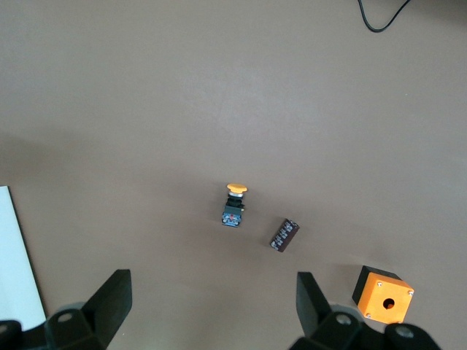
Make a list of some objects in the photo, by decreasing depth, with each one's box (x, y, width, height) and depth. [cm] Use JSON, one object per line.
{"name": "white board", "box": [0, 186, 45, 144], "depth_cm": 54.7}
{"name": "yellow push button switch", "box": [352, 266, 62, 58], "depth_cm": 51.5}

